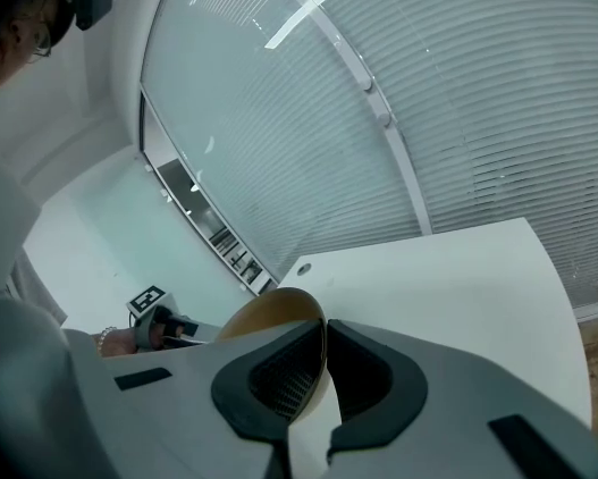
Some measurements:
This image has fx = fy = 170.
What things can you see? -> I can see a gripper, a tan bowl-like object, a white table, glass panels with blinds, and part of a person holding a device with a black-and-white marker.
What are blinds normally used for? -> Blocking light and giving privacy.
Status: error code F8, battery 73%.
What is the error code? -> The error code is F8.
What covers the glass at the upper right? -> Those are horizontal window blinds.
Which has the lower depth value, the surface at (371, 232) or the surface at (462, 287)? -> The surface at (462, 287)
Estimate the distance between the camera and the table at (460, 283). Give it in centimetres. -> About 23.3 cm
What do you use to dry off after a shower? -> A towel.
